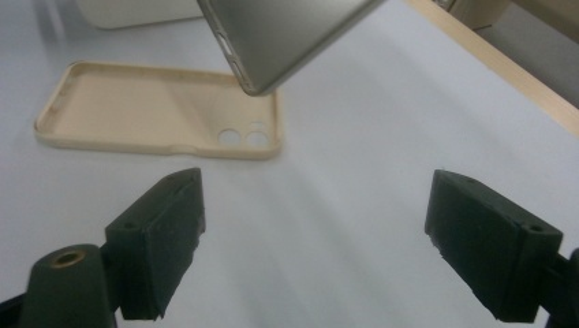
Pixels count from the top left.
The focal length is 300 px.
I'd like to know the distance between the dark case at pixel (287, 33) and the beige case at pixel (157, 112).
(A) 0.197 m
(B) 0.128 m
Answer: B
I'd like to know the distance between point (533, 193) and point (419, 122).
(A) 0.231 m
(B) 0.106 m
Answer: B
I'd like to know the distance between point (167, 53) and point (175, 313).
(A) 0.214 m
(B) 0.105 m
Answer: A
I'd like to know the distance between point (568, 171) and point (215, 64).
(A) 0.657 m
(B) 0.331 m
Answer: B
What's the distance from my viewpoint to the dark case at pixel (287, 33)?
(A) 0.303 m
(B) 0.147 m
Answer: B
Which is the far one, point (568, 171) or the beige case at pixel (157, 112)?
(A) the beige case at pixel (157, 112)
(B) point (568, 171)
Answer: B
